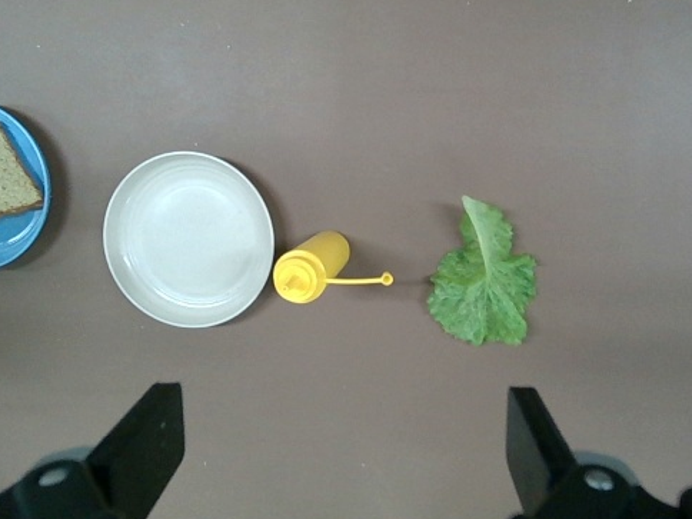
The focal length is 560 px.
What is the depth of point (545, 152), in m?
0.596
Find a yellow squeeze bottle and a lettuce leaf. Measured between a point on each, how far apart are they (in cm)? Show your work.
Yellow squeeze bottle: at (302, 273), depth ≈ 47.4 cm
Lettuce leaf: at (479, 299), depth ≈ 59.7 cm
Difference across the image ≈ 17.8 cm
Depth difference = 59.7 - 47.4 = 12.3 cm
Total distance = √(difference across the image² + depth difference²) = √(17.8² + 12.3²) = 21.6 cm
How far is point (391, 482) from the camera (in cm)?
64.3
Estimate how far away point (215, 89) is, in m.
0.622
